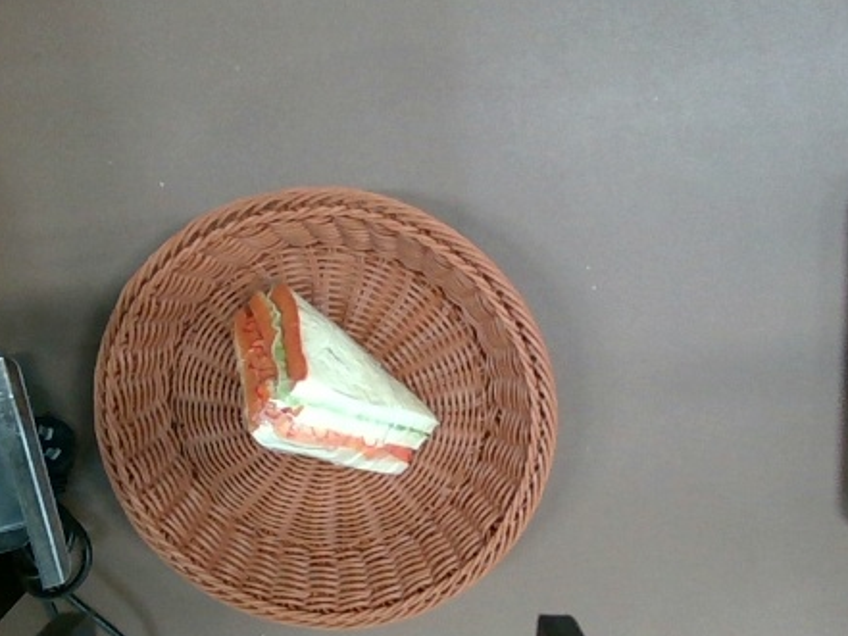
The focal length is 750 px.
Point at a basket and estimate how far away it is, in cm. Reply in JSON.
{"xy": [302, 540], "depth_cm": 53.8}
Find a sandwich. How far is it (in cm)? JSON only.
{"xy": [324, 400], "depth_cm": 39.8}
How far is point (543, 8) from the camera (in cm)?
44.9
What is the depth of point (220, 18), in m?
0.46
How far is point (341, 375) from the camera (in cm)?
41.7
